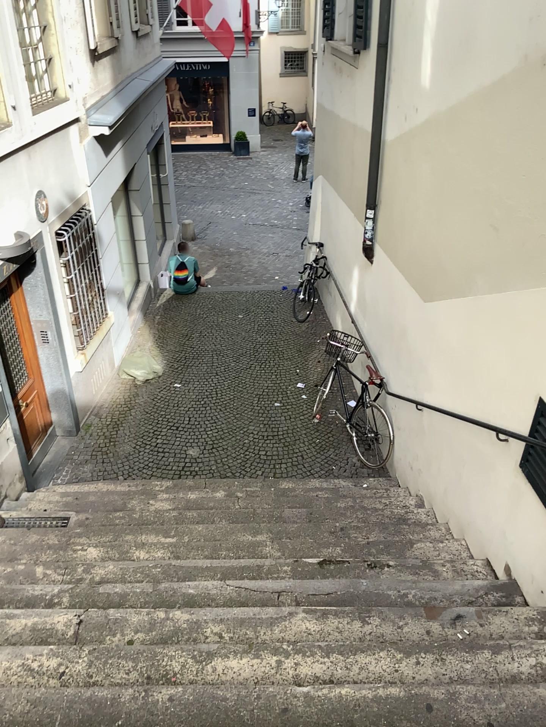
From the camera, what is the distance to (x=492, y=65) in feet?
11.3

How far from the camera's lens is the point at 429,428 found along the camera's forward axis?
4727 mm

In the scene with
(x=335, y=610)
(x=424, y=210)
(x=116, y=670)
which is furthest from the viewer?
(x=424, y=210)

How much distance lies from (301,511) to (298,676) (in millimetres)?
2199

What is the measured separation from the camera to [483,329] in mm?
3756

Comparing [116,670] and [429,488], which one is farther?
[429,488]

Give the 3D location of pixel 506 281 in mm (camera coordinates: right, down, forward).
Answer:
(1324, -421, 3418)

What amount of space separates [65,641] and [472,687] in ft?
5.69

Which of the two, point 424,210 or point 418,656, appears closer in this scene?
point 418,656

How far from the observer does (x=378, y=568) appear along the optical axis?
3594 millimetres

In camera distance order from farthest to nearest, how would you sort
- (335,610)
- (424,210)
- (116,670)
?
1. (424,210)
2. (335,610)
3. (116,670)

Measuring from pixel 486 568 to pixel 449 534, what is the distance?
679 mm

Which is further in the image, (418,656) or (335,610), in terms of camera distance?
(335,610)

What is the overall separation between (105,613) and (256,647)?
794 millimetres

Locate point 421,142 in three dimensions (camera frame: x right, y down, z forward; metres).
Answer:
(1.17, -1.68, 4.74)

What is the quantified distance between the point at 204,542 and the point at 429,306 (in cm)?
244

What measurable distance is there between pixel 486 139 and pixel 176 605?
314 cm

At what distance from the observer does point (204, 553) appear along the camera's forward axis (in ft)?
12.6

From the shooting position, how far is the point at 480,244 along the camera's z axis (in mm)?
3748

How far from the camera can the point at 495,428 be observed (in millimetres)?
3639

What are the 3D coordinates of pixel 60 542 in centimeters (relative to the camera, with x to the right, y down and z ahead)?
(-141, 124, 402)

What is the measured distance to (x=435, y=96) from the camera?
171 inches

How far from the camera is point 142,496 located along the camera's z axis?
4977mm
